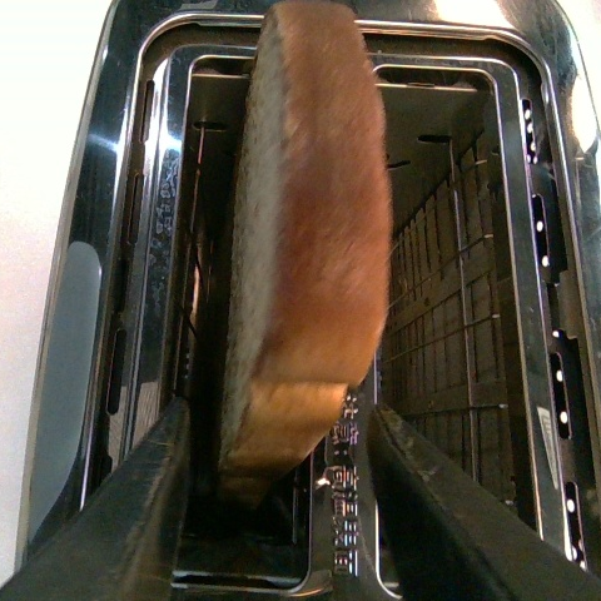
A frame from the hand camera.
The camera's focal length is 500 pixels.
> Which one, the bread at column 306, row 239 or the toaster at column 88, row 326, is not the leftmost of the two?
1) the bread
2) the toaster
1)
> In photo terms, if a rope tied to the toaster at column 88, row 326 is pulled rightwards, does the toaster at column 88, row 326 move toward the centre or away from the centre?
1) away from the centre
2) toward the centre
2)
